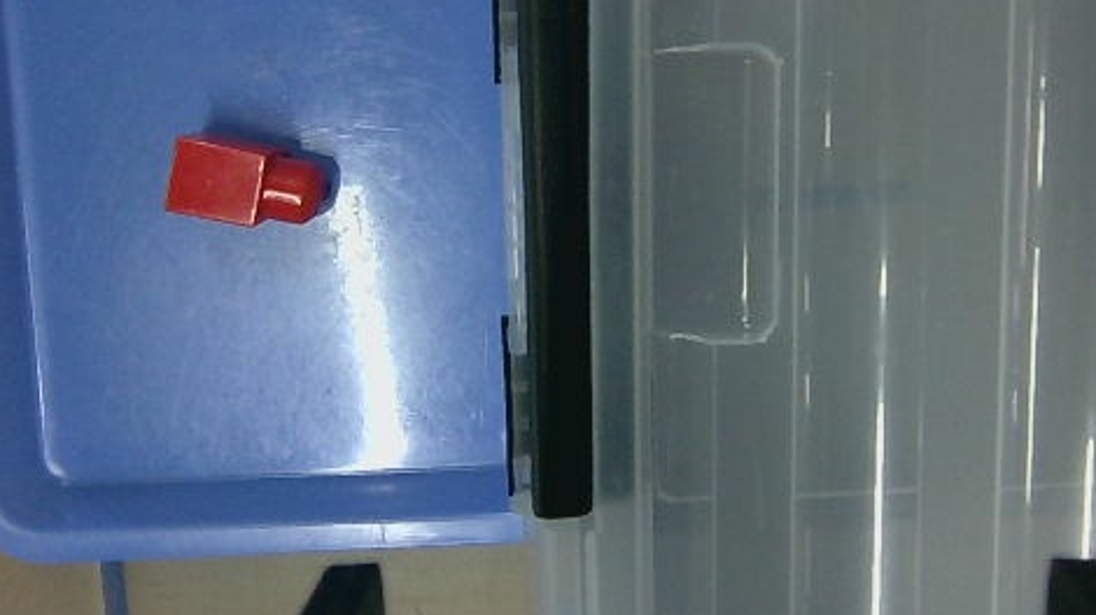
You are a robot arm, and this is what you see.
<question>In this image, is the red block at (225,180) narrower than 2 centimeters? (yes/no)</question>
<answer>No</answer>
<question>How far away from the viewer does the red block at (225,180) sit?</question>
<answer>43.5 centimeters from the camera.</answer>
